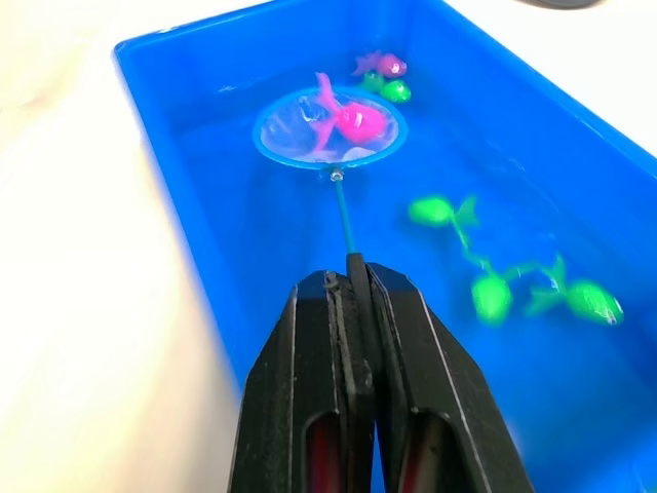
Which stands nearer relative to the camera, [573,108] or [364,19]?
[573,108]

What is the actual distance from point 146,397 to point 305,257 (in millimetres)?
97

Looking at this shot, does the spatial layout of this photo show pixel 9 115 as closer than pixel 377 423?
No

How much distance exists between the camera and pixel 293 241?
0.203m

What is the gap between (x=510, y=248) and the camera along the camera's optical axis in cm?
19.3

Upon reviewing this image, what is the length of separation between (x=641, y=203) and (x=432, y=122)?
0.409 ft

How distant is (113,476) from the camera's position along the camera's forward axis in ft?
0.535

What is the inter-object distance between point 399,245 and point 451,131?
92 millimetres

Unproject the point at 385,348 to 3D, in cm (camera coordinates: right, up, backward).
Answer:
(0.9, -1.7, -6.6)

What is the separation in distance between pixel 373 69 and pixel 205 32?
112 millimetres

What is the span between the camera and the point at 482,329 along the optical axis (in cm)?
17.2

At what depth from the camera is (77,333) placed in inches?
7.95

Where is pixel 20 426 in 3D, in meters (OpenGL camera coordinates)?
(-0.138, -0.082, -0.177)

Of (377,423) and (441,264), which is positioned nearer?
(377,423)

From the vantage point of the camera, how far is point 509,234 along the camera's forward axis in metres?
0.197

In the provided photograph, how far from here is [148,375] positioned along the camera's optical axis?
0.611 ft

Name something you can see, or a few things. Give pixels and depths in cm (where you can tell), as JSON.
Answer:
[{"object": "net", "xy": [331, 127]}, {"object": "pink fish", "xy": [354, 120], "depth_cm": 19.9}]

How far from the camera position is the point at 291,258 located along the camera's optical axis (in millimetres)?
199
